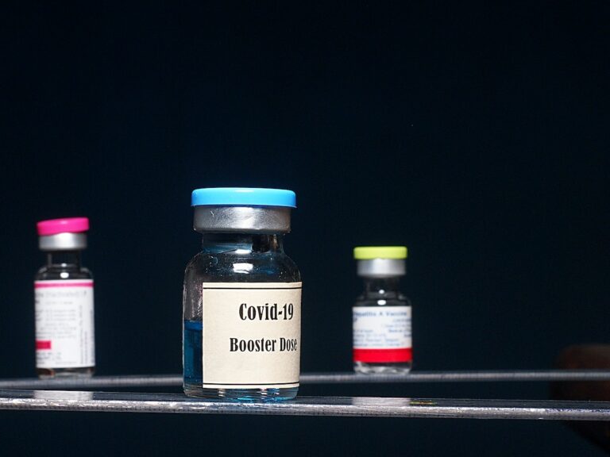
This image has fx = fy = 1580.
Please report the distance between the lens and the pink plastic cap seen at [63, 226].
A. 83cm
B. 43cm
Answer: B.
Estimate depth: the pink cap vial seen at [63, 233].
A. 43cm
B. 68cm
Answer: A.
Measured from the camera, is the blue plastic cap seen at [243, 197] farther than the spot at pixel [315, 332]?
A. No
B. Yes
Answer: A.
